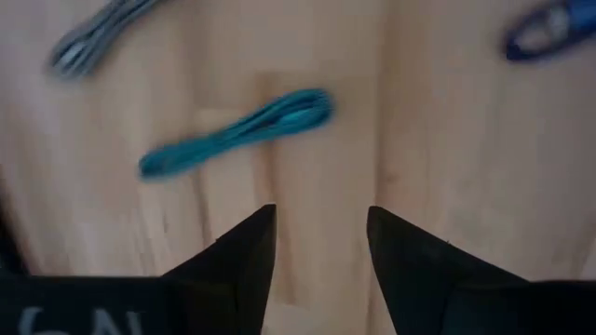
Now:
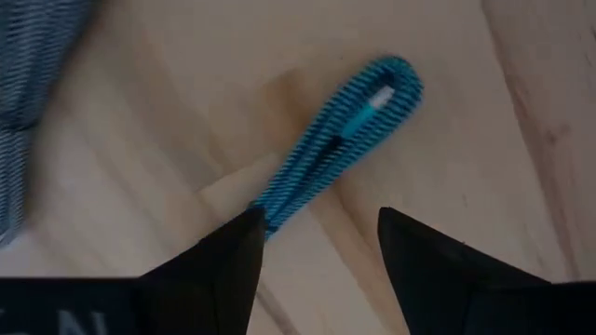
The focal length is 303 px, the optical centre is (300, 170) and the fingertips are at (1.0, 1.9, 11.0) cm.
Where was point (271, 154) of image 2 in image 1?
[241, 110]
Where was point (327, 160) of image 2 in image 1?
[267, 129]
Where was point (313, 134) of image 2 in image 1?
[265, 112]
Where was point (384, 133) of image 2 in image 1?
[300, 129]
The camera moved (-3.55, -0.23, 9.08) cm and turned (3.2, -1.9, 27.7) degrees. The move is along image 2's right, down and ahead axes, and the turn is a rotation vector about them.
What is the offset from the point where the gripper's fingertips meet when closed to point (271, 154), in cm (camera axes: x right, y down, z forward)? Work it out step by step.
Match in image 1: (241, 110)
Lens distortion: small
With the camera's turn undone = (241, 110) rotated by (-3.2, 1.9, -27.7) degrees = (235, 158)
Shift in x = 235 - 271 = -36 px
Pixels from centre = 235 - 300 = -65 px
Depth = (focal length * move right - pixels from centre * move ahead) / shift = (303 * (-3.55) - (-65) * 9.08) / (-36) = (-1075.65 - (-590.2)) / (-36) = -485.45 / (-36) = 13.5 cm
Right of the camera = (x - centre x) * depth / focal length = (271 - 300) * 13.5 / 303 = -1.3 cm
Down from the camera = (y - centre y) * depth / focal length = (154 - 170) * 13.5 / 303 = -0.7 cm
From the fingertips = (right, down, depth) - fingertips = (-1.3, -0.7, 13.5) - (1.0, 1.9, 11.0) = (-2.3, -2.6, 2.5) cm
Between the fingers? no
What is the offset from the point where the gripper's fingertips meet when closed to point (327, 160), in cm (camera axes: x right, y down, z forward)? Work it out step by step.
Match in image 1: (267, 129)
Lens distortion: small
With the camera's turn undone = (267, 129) rotated by (-3.2, 1.9, -27.7) degrees = (266, 163)
Shift in x = 266 - 327 = -61 px
Pixels from centre = 266 - 300 = -34 px
Depth = (focal length * move right - pixels from centre * move ahead) / shift = (303 * (-3.55) - (-34) * 9.08) / (-61) = (-1075.65 - (-308.72)) / (-61) = -766.93 / (-61) = 12.6 cm
Right of the camera = (x - centre x) * depth / focal length = (327 - 300) * 12.6 / 303 = 1.1 cm
Down from the camera = (y - centre y) * depth / focal length = (160 - 170) * 12.6 / 303 = -0.4 cm
From the fingertips = (right, down, depth) - fingertips = (1.1, -0.4, 12.6) - (1.0, 1.9, 11.0) = (0.1, -2.3, 1.6) cm
Between the fingers? no
